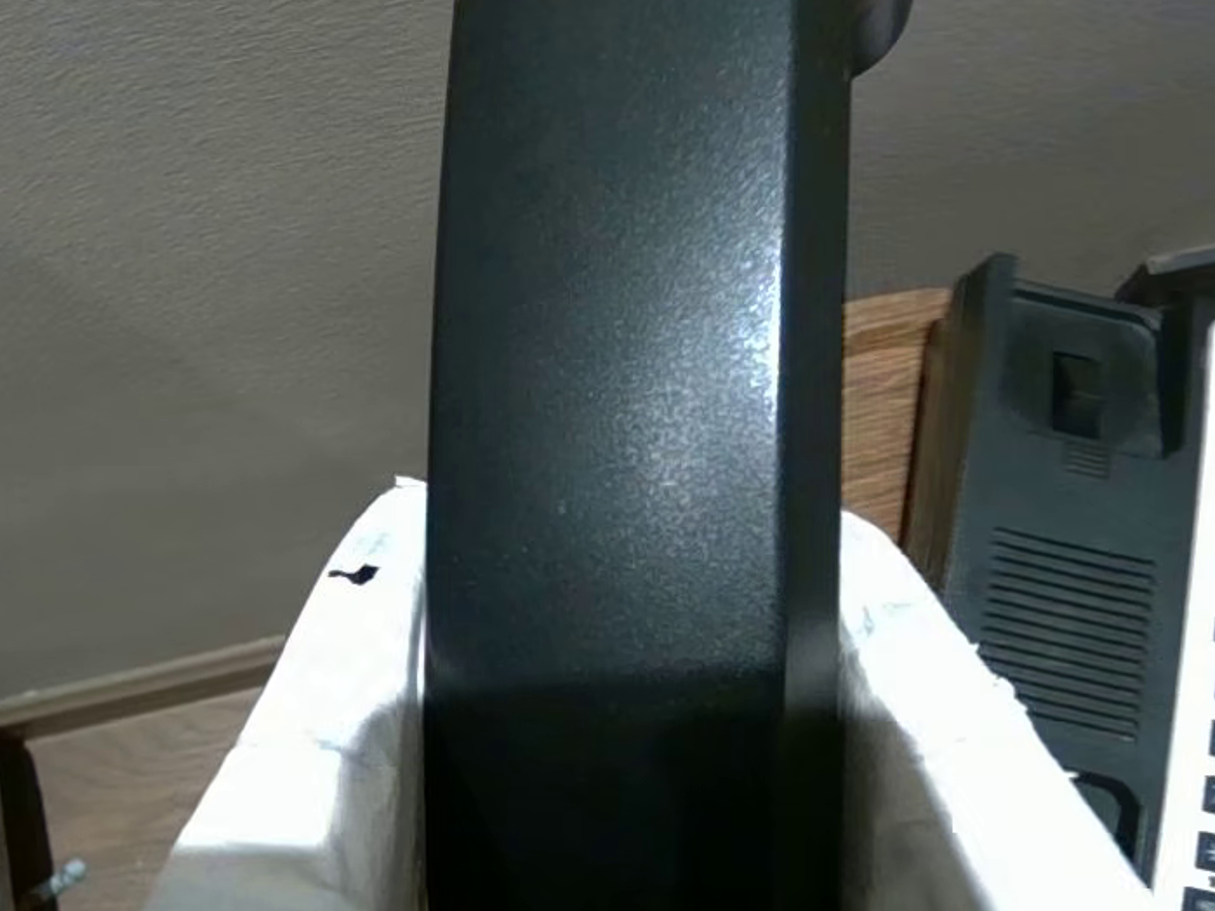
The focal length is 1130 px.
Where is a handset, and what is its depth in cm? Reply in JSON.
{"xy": [635, 379], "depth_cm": 8.7}
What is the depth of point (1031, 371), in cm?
33.5
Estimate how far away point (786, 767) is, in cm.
8.4
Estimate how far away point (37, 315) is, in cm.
42.8
